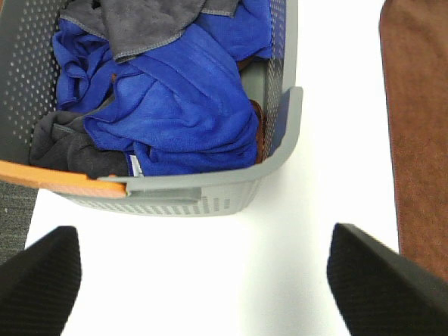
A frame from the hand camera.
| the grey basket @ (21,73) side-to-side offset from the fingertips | 17.6 centimetres left |
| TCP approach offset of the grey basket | 27.6 centimetres |
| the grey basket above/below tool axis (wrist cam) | 1.5 centimetres up |
